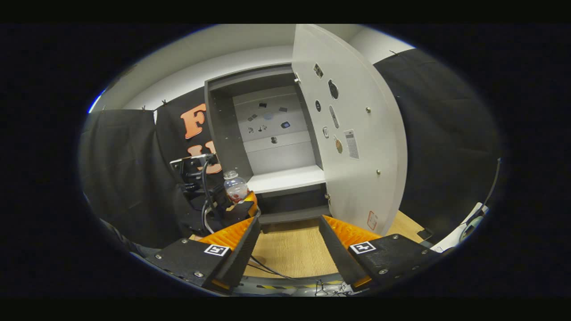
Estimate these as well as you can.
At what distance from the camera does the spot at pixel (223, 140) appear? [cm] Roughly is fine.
about 22 cm
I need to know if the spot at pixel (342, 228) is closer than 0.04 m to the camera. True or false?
false
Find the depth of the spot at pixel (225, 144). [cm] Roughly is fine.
about 22 cm
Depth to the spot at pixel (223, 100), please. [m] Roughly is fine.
about 0.23 m
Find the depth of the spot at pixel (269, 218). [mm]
about 284 mm
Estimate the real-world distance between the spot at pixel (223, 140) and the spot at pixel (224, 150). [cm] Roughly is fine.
about 2 cm
